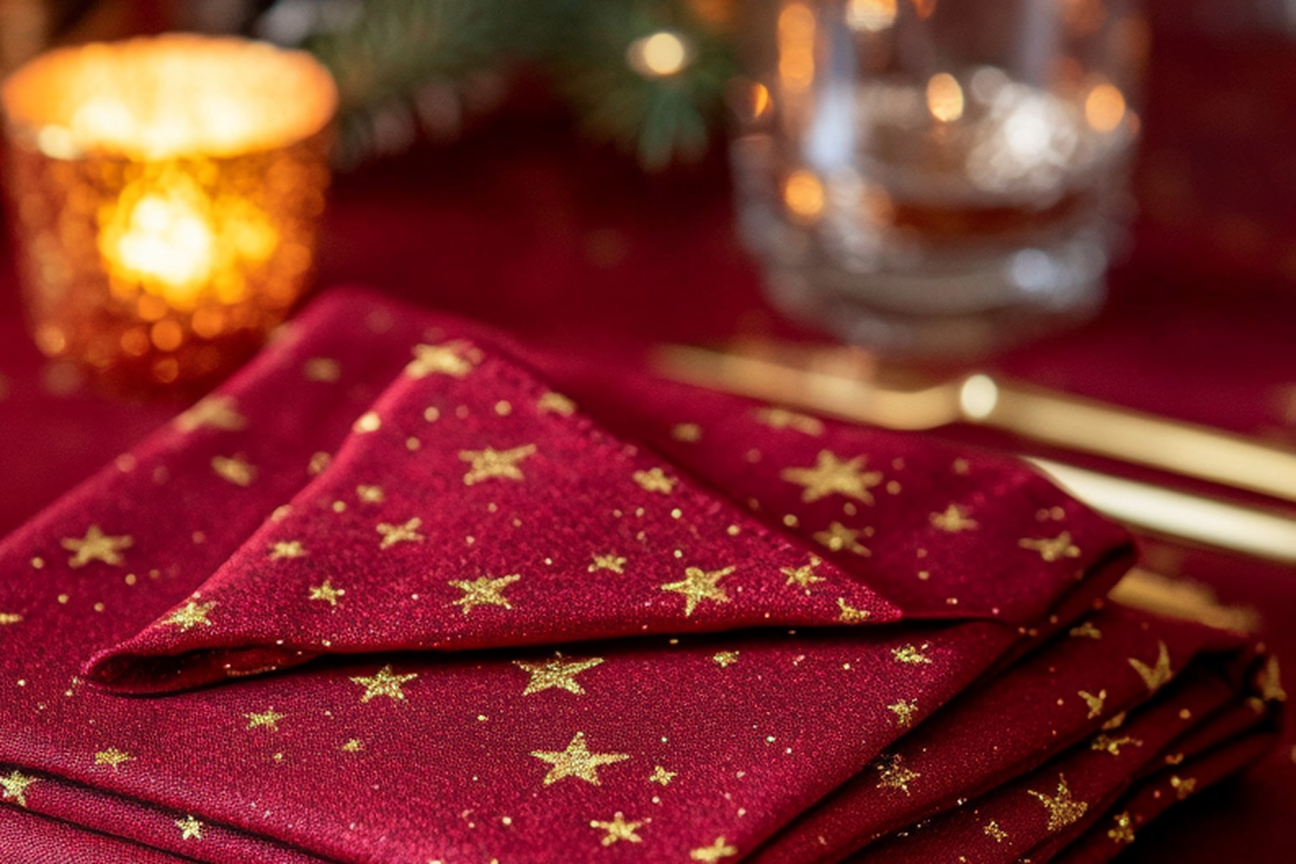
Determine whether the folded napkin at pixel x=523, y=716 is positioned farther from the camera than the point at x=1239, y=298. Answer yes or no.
no
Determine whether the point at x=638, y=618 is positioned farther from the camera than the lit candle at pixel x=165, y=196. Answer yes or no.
no
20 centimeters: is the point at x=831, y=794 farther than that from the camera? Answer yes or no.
yes
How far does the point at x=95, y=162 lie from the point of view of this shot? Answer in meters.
0.576 meters or so.
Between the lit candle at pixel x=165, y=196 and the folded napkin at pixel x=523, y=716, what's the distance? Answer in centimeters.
Best guess: 16.7 centimeters.
